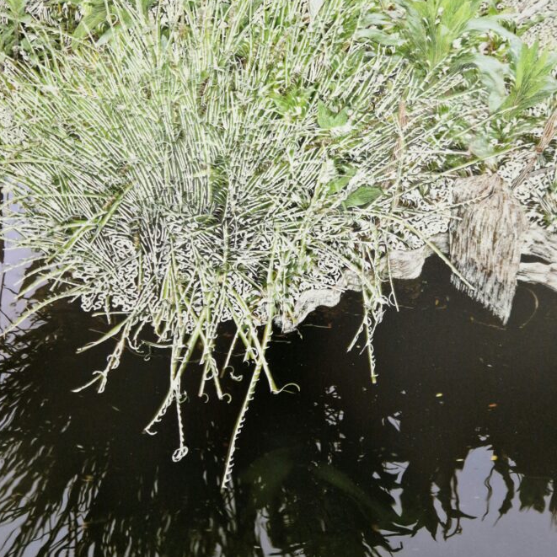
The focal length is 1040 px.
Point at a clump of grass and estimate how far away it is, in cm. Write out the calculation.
Position in the image: (214, 166)
Edges: (10, 241), (477, 92)
Apparent size = sqrt((477 - 10)**2 + (241 - 92)**2) = 490 px
Actual size ~ 86.1 cm
Depth = focal length * actual size / apparent size = 1040 * 86.1 / 490 = 182.7 cm
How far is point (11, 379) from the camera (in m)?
1.736
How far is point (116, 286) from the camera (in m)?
1.894
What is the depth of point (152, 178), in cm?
179.8
